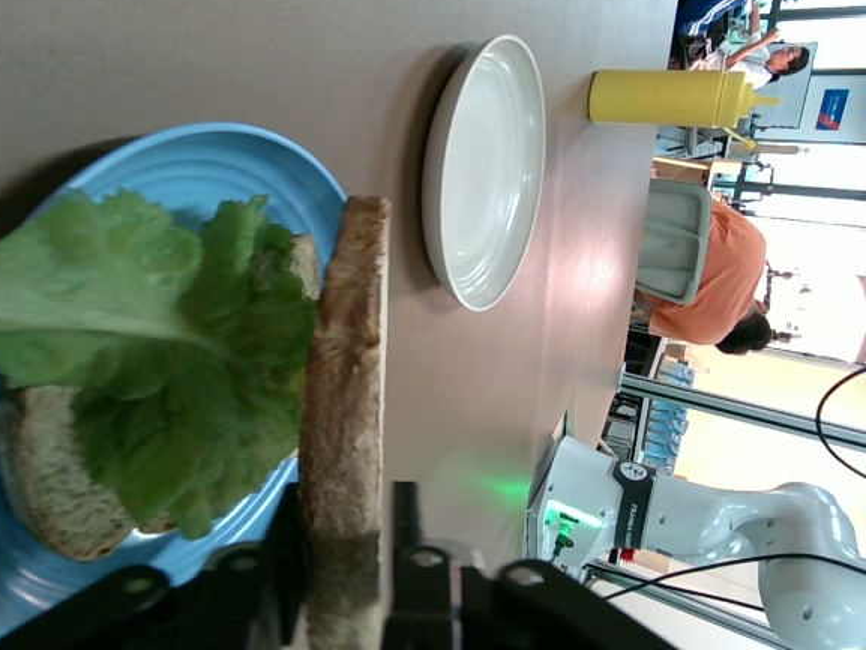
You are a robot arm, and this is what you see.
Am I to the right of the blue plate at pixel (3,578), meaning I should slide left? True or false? True.
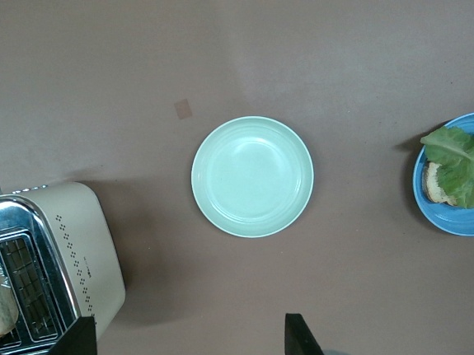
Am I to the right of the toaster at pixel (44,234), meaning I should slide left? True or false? True.
